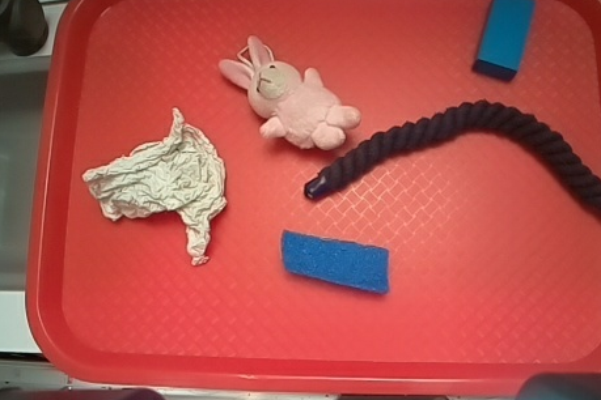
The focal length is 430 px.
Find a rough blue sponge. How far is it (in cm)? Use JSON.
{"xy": [335, 262], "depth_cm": 27.0}
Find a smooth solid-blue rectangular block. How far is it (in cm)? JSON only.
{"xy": [504, 33], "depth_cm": 29.3}
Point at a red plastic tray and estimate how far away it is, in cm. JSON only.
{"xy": [327, 347], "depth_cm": 27.8}
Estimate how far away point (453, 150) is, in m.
0.290
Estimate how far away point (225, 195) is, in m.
0.289
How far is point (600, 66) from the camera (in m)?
0.298
